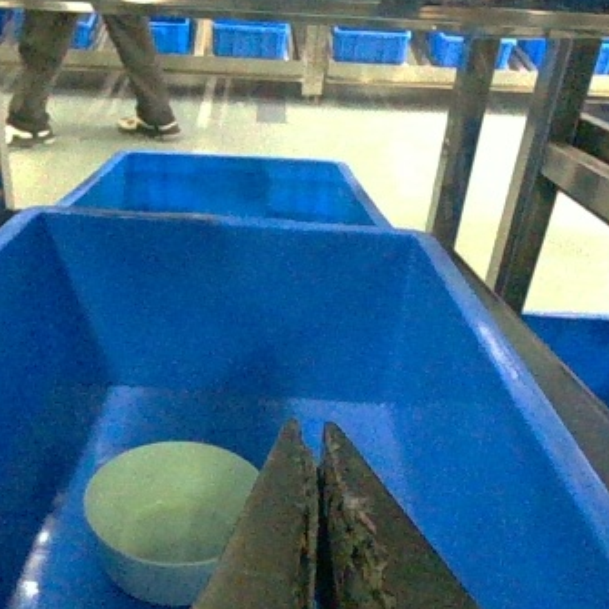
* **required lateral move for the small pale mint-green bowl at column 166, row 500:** left
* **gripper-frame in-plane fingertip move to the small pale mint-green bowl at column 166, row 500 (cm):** left 6.5 and down 32.6
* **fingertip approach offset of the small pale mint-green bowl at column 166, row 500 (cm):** 29.7
